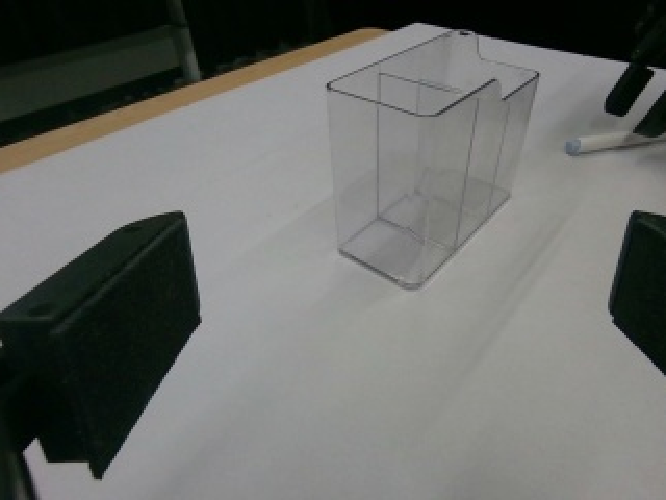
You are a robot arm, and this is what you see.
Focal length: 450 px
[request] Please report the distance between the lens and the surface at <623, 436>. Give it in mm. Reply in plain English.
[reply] 174 millimetres or so.
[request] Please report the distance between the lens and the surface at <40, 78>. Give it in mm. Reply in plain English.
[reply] 1602 millimetres or so.
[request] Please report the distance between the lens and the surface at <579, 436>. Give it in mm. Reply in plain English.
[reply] 176 millimetres or so.
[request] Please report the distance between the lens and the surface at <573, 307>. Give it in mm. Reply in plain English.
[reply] 232 millimetres or so.
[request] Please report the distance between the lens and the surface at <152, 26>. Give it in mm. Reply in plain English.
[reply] 1894 millimetres or so.
